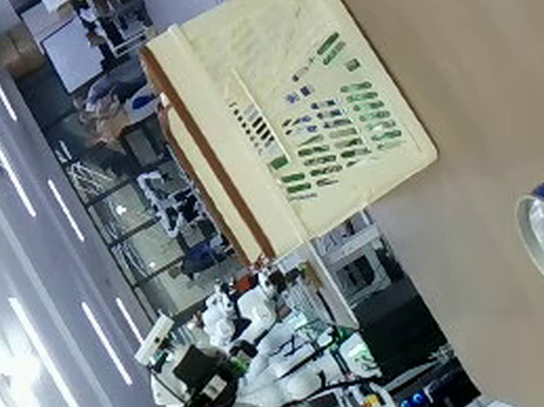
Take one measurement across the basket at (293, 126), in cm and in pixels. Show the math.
True size ~ 25.1 cm
Edges: (216, 7), (347, 217)
Size in the image = sqrt((347 - 216)**2 + (217 - 7)**2) = 248 px
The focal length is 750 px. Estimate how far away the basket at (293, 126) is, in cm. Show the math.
Depth = focal length * true size / size in the image = 750 * 25.1 / 248 = 75.9 cm
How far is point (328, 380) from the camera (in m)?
3.28
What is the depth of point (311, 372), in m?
3.30
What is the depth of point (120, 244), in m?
5.93
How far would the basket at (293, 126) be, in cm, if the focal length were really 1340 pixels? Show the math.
Depth = focal length * true size / size in the image = 1340 * 25.1 / 248 = 135.6 cm
